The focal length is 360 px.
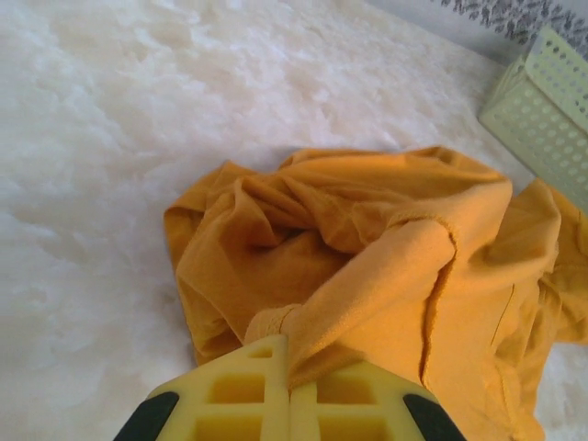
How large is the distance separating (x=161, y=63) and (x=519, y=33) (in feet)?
1.951

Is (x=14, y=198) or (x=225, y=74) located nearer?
(x=14, y=198)

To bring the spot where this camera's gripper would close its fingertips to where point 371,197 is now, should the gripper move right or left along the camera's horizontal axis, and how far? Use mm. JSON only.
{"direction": "right", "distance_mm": 59}

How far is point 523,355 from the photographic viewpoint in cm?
29.2

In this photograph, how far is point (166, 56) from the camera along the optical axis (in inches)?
12.27

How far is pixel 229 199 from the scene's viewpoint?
239mm

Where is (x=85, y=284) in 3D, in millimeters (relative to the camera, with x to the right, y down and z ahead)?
(-118, 35, 209)

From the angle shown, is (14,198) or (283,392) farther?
(14,198)

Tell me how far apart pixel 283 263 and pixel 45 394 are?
0.146m

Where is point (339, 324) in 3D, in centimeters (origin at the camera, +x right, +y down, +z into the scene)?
(1.1, 2.2, 7.9)

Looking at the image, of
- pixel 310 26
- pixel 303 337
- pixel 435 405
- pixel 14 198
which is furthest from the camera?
pixel 310 26

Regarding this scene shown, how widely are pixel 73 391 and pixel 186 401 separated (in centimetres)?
16.5

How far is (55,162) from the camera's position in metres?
0.233

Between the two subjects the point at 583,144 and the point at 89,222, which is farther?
the point at 583,144

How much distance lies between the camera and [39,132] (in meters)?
0.237

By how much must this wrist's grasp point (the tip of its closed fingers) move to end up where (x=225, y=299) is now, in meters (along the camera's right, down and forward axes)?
(-0.035, 0.008, 0.107)

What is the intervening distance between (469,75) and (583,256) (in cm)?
32.8

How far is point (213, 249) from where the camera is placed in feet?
0.691

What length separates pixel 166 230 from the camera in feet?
0.783

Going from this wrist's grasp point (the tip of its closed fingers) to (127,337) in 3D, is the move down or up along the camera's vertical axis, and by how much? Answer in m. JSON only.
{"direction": "down", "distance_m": 0.031}

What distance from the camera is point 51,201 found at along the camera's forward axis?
221mm

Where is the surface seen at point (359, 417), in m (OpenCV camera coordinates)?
(0.012, 0.032, 0.059)

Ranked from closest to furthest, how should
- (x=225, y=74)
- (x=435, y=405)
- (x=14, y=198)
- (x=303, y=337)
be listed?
(x=435, y=405), (x=303, y=337), (x=14, y=198), (x=225, y=74)

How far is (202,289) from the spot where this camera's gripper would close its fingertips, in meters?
0.116

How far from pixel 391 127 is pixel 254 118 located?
6.67 inches

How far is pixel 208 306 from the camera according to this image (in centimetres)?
20.8

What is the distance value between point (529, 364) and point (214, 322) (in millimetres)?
274
